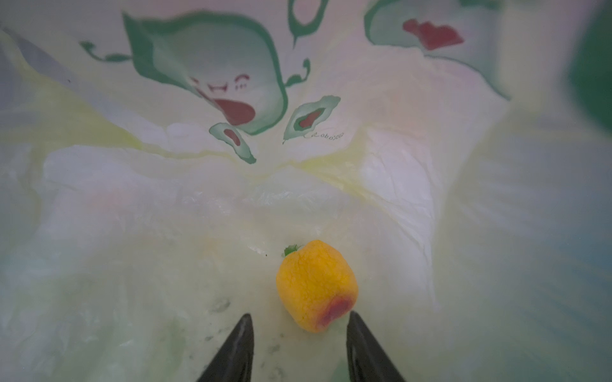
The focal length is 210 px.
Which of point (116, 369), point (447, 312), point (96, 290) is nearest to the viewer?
point (116, 369)

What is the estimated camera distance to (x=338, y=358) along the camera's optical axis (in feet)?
0.576

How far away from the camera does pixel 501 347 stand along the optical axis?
0.656 feet

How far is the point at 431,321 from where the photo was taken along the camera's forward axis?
20.7 cm

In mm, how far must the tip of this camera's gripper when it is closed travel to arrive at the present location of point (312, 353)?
105

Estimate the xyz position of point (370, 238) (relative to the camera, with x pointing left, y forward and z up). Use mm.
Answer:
(-87, 263, -42)

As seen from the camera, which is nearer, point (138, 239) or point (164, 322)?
point (164, 322)

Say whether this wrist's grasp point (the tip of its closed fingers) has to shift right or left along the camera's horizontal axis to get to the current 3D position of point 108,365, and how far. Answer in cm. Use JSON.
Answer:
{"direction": "left", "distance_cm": 13.5}

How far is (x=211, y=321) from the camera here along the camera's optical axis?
17.9 cm

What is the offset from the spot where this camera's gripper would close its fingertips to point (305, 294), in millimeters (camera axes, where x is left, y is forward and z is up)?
(-5, 61, -13)

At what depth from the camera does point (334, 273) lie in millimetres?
162

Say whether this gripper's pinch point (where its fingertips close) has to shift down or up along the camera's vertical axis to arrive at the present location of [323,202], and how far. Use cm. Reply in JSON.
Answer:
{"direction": "up", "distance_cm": 4.9}

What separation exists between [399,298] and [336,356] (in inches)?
3.42

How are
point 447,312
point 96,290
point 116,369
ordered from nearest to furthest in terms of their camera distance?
point 116,369 → point 96,290 → point 447,312

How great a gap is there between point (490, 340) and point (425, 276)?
0.071 meters

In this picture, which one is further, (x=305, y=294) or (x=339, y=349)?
(x=339, y=349)

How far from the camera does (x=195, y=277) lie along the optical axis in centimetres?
20.1

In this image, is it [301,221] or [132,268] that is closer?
[132,268]

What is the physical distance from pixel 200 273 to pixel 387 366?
186 mm

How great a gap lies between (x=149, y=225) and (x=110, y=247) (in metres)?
0.036

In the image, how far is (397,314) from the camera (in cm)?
20.7

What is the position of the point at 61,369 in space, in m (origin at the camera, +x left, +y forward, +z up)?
(0.165, 0.147, -0.108)

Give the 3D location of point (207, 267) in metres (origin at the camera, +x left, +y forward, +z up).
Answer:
(0.090, 0.209, -0.060)

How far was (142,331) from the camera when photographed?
0.168 meters

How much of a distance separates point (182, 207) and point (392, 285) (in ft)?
0.818

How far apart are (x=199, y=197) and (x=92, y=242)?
0.346 feet

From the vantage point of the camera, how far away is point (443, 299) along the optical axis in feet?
0.735
